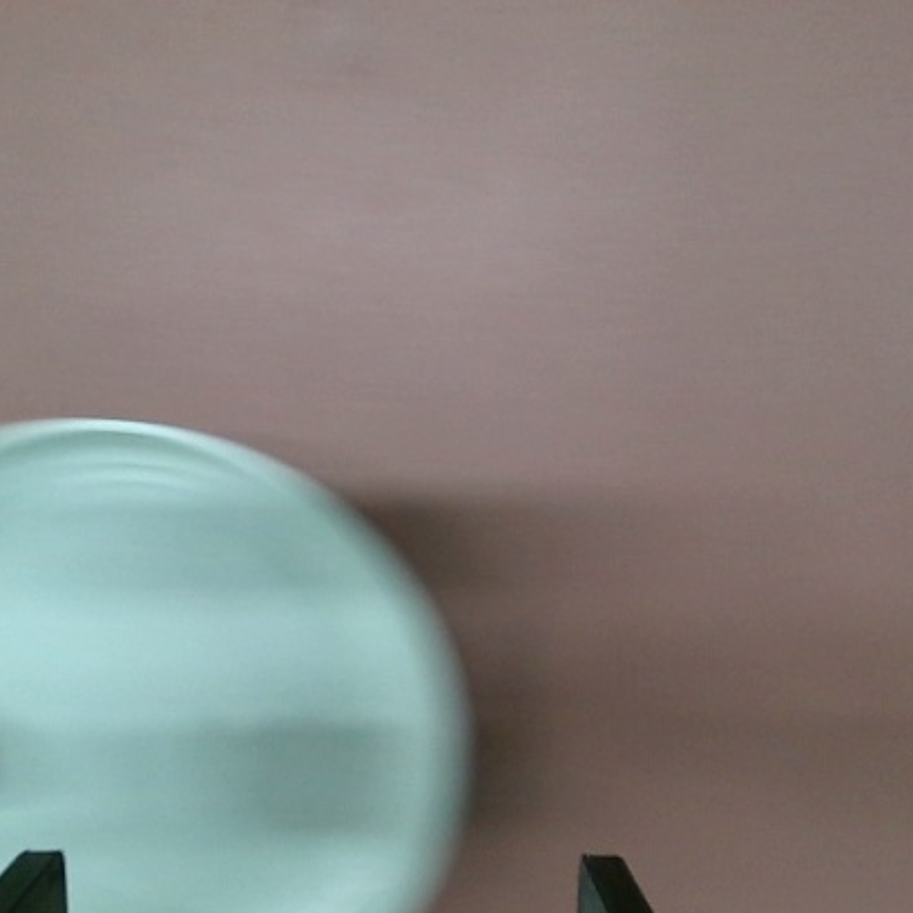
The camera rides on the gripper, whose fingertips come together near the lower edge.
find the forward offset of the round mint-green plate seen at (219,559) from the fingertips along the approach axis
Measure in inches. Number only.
4.2
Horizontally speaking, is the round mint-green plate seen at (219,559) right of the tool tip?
nope
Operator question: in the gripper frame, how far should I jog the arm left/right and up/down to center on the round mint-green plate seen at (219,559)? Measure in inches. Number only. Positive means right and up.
-1.5, 1.9
